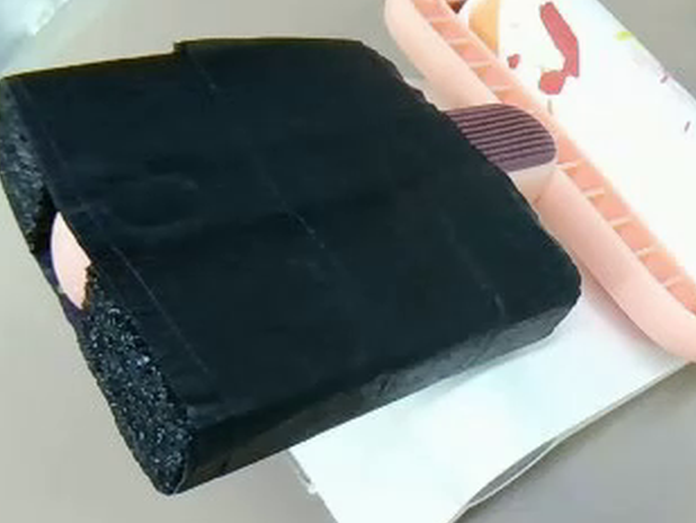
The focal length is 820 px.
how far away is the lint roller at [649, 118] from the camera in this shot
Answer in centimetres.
19.0 centimetres
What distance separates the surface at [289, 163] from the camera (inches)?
5.7 inches
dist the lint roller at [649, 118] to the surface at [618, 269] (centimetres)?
4.0 centimetres
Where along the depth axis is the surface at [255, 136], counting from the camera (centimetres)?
14.6 centimetres
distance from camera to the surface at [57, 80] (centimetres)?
14.1 centimetres
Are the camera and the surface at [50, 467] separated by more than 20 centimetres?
Yes
